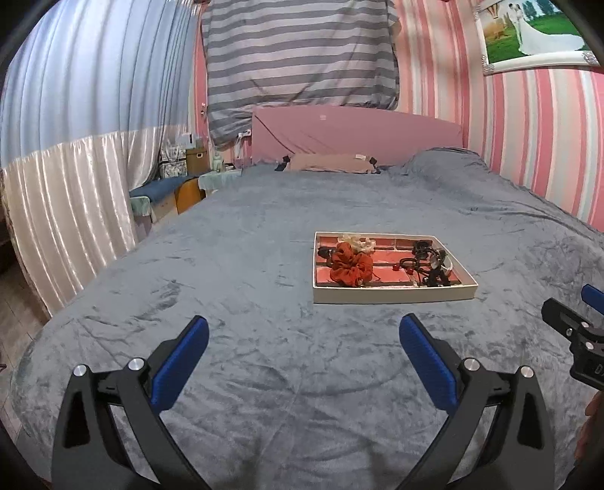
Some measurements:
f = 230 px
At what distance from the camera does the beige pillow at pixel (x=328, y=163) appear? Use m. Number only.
1.76
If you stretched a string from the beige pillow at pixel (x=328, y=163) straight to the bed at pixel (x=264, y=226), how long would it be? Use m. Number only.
1.25
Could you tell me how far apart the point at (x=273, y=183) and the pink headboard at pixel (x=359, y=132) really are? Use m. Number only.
1.08
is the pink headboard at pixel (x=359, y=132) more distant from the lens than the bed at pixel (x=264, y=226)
yes
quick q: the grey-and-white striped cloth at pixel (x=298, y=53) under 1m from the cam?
no
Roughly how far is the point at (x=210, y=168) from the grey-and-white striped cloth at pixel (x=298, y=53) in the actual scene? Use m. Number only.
1.43
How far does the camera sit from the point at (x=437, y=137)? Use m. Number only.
1.71
